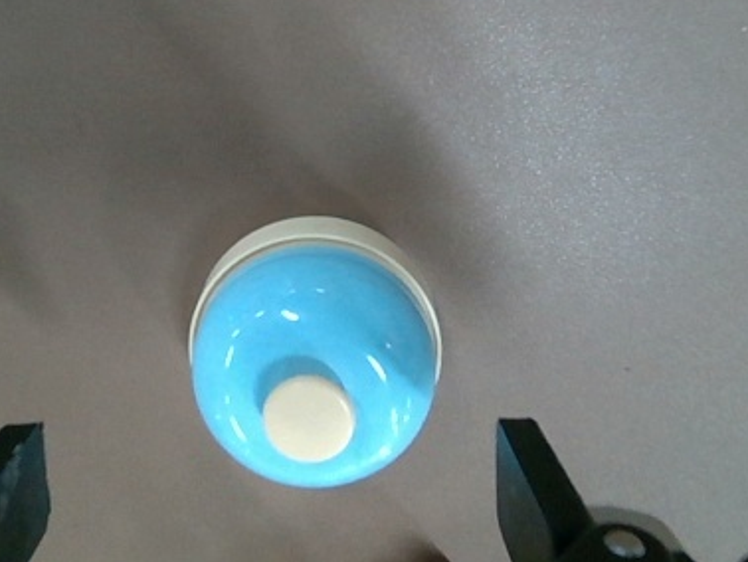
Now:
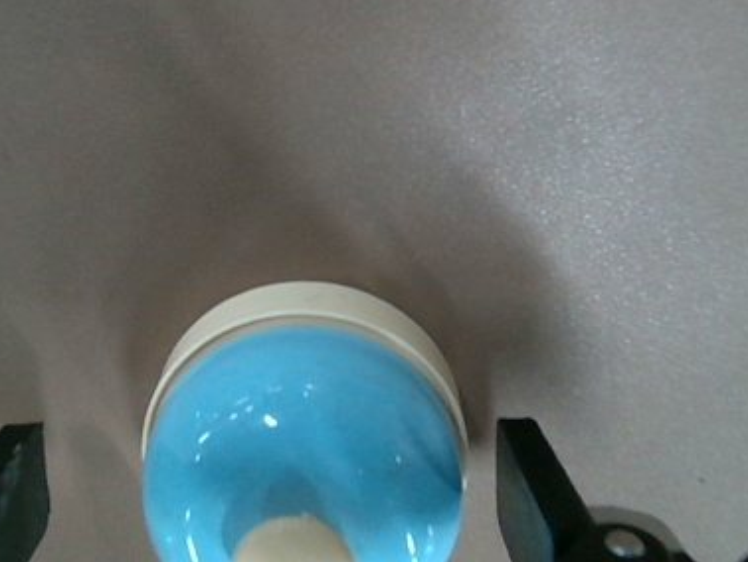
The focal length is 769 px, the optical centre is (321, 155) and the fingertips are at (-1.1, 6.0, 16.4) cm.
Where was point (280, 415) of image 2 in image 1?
[296, 310]
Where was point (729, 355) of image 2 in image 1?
[644, 268]
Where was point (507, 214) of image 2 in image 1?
[467, 159]
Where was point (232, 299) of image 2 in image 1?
[254, 232]
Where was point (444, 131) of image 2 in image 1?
[417, 97]
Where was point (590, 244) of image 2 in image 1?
[533, 182]
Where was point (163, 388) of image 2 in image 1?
[205, 299]
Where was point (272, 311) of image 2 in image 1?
[284, 237]
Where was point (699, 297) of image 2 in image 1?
[618, 222]
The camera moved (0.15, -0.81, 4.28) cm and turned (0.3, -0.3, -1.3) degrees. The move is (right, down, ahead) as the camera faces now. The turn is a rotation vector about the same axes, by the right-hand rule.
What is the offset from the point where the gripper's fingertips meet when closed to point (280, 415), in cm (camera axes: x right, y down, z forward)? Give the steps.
In image 1: (296, 310)
Lens distortion: small
Without the rotation = (296, 310) rotated by (-0.3, 0.3, 1.3) degrees = (296, 314)
Parallax in y = 314 - 415 = -101 px
Pixels from centre = 314 - 155 = 159 px
Depth = (focal length * move down - pixels from centre * move ahead) / parallax = (769 * (-0.81) - 159 * 4.28) / (-101) = (-622.89 - 680.52) / (-101) = -1303.41 / (-101) = 12.9 cm
Right of the camera = (x - centre x) * depth / focal length = (280 - 321) * 12.9 / 769 = -0.7 cm
Down from the camera = (y - centre y) * depth / focal length = (415 - 155) * 12.9 / 769 = 4.4 cm
Offset = (right, down, depth) - fingertips = (-0.7, 4.4, 12.9) - (-1.1, 6.0, 16.4) = (0.4, -1.6, -3.5) cm
If I closed now, would that point be between the fingertips? no
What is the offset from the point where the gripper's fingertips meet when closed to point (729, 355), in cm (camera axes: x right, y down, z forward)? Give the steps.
In image 1: (644, 268)
Lens distortion: small
Without the rotation = (644, 268) rotated by (-0.3, 0.3, 1.3) degrees = (646, 280)
Parallax in x = 646 - 729 = -83 px
Pixels from centre = 646 - 321 = 325 px
Depth = (focal length * move right - pixels from centre * move ahead) / parallax = (769 * 0.15 - 325 * 4.28) / (-83) = (115.35 - 1391) / (-83) = -1275.65 / (-83) = 15.4 cm
Right of the camera: about 8.3 cm
Down from the camera: about 4.1 cm
Offset = (right, down, depth) - fingertips = (8.3, 4.1, 15.4) - (-1.1, 6.0, 16.4) = (9.4, -1.9, -1.0) cm
If I closed now, would that point be between the fingertips? no
